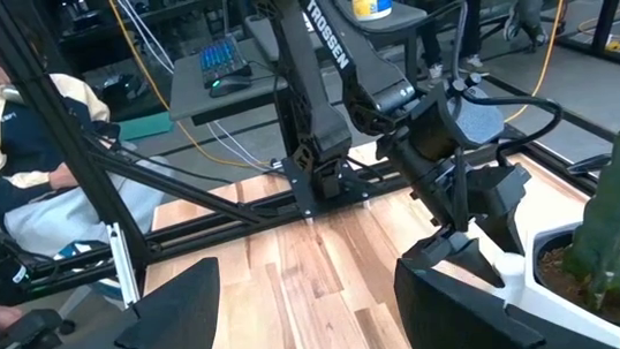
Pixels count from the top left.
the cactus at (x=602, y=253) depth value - 30.1 cm
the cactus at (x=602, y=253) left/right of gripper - Right
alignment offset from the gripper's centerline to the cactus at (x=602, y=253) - Right: 25.4 cm, down: 8.5 cm
